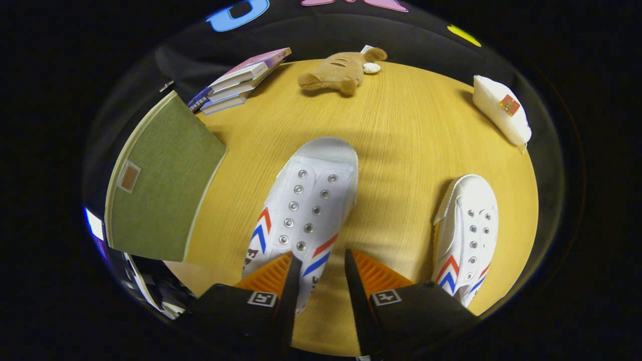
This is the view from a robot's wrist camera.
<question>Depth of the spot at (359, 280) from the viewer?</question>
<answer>3.7 in</answer>
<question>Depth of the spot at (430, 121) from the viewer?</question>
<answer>8.9 in</answer>
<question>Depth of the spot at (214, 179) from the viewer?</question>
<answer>9.7 in</answer>
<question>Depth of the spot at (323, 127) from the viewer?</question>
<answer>9.9 in</answer>
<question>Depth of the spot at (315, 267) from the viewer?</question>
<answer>4.8 in</answer>
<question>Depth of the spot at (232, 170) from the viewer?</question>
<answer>9.7 in</answer>
